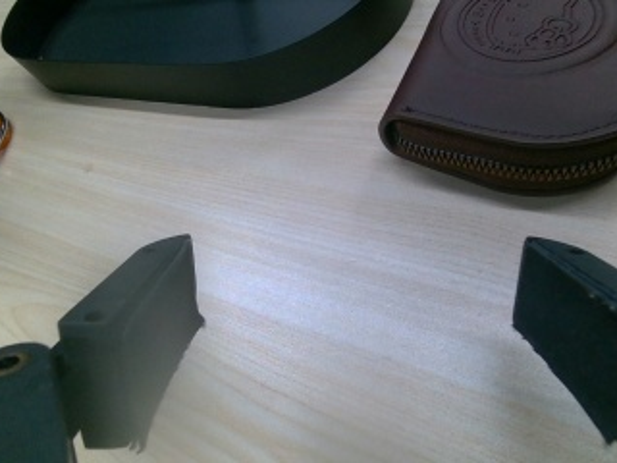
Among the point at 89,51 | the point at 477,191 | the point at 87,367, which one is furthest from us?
the point at 89,51

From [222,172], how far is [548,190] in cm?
13.7

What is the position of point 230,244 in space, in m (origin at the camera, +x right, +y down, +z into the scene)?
(-0.033, 0.005, 0.178)

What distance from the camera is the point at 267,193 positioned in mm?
185

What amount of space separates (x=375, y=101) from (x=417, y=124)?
0.051 meters

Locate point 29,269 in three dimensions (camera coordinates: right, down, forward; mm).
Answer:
(-137, 19, 209)

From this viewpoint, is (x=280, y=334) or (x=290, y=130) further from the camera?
(x=290, y=130)

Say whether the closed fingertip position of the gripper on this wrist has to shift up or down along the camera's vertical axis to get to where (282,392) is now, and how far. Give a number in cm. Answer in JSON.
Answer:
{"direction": "down", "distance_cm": 4.7}

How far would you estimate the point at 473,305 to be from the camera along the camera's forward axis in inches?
5.31

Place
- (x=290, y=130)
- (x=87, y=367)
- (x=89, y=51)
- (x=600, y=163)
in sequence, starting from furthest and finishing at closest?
(x=89, y=51), (x=290, y=130), (x=600, y=163), (x=87, y=367)

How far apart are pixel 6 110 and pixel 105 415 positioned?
0.314 m

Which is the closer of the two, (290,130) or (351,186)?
(351,186)

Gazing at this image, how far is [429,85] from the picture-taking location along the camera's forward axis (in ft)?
0.492

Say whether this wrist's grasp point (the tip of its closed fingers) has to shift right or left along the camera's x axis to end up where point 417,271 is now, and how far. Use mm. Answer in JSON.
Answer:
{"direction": "right", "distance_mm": 27}

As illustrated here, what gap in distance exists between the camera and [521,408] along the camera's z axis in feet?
0.384

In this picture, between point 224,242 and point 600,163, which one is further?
point 224,242

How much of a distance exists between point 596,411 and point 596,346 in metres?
0.012

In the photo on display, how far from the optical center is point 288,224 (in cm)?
17.3

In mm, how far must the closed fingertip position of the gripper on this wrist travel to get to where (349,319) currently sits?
41

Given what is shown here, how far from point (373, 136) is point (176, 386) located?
128 millimetres

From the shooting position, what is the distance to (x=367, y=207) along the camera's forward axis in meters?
0.166

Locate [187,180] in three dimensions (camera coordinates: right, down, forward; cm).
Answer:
(-5.8, -2.5, 20.5)

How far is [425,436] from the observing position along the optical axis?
12.1cm

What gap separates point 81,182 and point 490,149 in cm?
20.7

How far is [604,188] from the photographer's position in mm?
139

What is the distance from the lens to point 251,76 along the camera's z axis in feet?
0.650

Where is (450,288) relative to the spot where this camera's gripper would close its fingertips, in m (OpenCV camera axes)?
(0.036, 0.013, 0.028)
